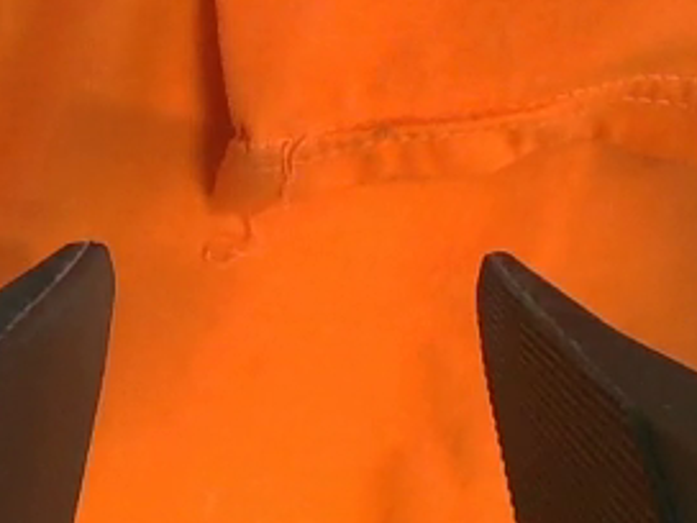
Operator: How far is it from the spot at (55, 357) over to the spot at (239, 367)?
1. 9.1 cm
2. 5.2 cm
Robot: 1
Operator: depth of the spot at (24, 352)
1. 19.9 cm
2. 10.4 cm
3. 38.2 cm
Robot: 2
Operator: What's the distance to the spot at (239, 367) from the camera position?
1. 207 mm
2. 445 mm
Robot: 1
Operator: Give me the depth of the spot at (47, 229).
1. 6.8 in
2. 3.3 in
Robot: 1
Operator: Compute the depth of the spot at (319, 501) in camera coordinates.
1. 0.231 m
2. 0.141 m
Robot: 1
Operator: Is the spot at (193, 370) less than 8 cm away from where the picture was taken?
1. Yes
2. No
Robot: 2
